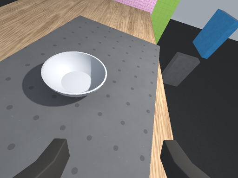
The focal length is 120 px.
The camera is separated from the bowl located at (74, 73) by 26.2 cm.
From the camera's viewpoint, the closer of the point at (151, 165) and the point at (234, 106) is the point at (151, 165).
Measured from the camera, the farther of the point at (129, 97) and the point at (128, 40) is the point at (128, 40).
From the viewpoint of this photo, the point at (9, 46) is 27.3 cm away.
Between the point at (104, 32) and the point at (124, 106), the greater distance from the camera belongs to the point at (104, 32).
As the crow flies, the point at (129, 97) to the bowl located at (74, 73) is 13.5 cm.
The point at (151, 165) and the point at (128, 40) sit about 38.6 cm from each other.
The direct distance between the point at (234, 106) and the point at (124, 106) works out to 240.4 cm.
